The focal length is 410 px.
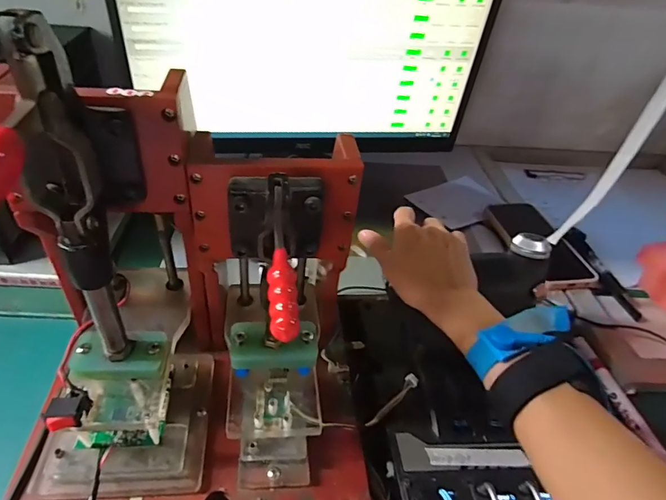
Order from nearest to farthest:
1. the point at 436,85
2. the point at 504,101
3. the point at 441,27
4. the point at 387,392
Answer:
the point at 387,392, the point at 441,27, the point at 436,85, the point at 504,101

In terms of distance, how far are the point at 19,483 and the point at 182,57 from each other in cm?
49.7

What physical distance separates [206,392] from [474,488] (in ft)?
0.702

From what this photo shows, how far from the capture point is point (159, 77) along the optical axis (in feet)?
1.794

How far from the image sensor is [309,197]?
0.236 metres

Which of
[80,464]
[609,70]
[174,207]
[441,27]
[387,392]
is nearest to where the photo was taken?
[174,207]

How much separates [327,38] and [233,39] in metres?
0.129

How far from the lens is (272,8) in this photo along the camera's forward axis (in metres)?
0.515

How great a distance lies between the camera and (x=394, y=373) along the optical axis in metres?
0.391

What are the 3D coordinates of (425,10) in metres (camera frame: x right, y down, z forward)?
(0.120, -0.317, 0.536)

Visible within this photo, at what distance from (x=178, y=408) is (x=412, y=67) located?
523 millimetres

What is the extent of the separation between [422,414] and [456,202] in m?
0.416

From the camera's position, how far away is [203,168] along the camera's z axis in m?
0.237

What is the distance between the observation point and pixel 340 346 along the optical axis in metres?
0.388

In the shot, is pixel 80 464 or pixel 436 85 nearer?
pixel 80 464

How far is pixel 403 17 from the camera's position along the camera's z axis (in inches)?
21.13

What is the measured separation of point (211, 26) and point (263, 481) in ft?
1.701

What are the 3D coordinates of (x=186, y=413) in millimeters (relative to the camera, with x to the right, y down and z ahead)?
(-112, 123, 314)

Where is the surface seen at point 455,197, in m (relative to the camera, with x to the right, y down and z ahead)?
(0.202, -0.089, 0.704)

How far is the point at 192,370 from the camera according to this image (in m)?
0.335

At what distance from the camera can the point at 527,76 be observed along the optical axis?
78.7cm

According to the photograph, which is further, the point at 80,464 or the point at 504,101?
the point at 504,101

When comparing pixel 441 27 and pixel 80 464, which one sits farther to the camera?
pixel 441 27
